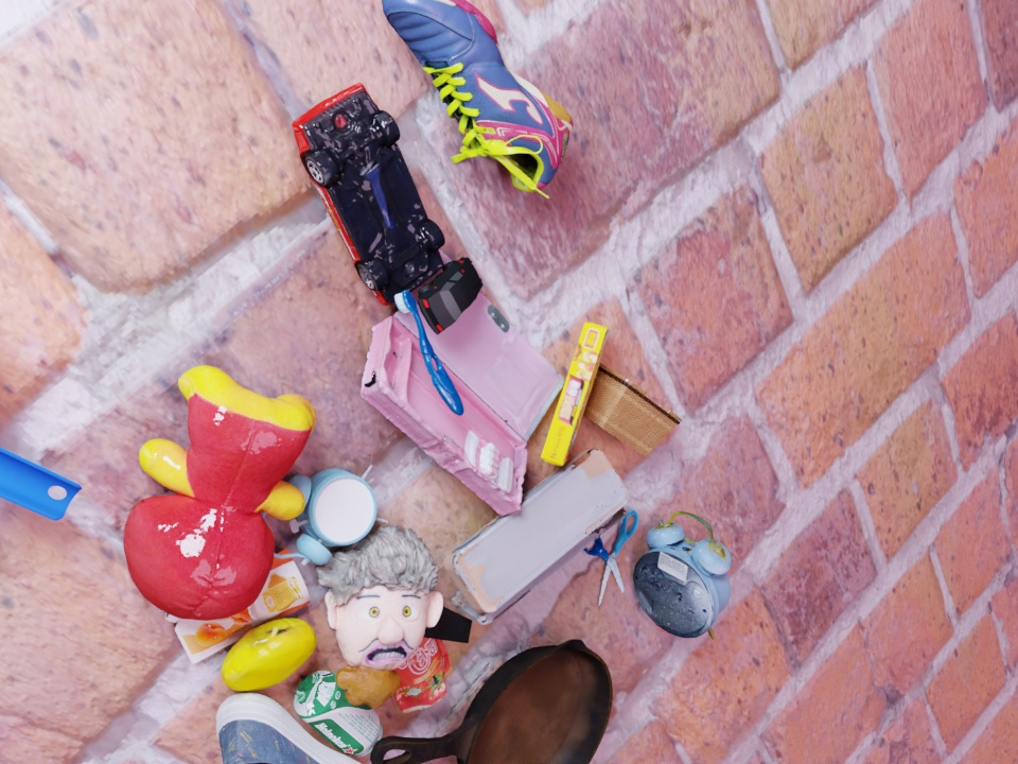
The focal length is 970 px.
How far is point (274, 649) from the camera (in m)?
0.899
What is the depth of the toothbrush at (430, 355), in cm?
89.2
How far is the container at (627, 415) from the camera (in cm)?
110.0
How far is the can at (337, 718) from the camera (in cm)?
98.6
